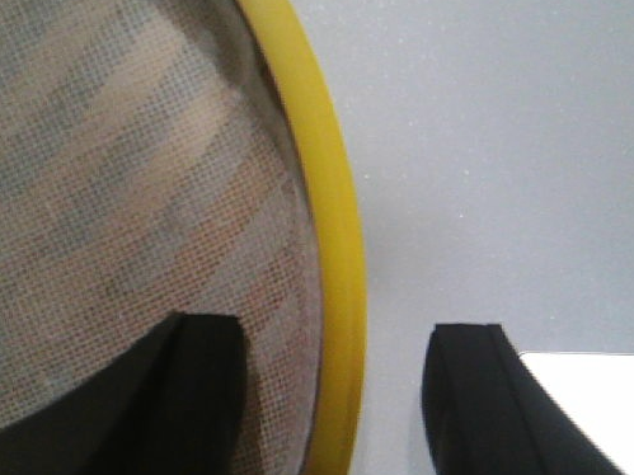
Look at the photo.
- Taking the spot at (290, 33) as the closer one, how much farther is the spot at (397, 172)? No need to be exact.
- It's 62 millimeters farther away.
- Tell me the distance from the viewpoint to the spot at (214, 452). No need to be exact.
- Roughly 87 millimeters from the viewpoint.
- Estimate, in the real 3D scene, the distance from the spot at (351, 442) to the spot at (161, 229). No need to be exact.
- Close to 60 millimeters.
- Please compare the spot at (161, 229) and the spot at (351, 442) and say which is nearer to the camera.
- The spot at (351, 442) sits closer.
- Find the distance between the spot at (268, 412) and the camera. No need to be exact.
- 135 millimeters or so.
